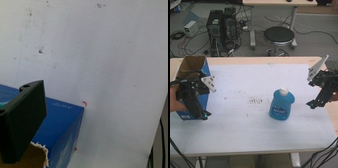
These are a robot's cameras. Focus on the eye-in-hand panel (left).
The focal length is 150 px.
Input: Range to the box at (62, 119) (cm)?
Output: 22.0 cm.
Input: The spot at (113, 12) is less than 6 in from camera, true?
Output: No.
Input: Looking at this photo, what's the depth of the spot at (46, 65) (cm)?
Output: 31.1 cm.
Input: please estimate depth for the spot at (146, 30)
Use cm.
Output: 26.9 cm.
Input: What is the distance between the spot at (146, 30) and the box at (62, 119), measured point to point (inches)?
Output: 8.4 in.
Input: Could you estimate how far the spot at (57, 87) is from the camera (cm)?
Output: 30.9 cm.
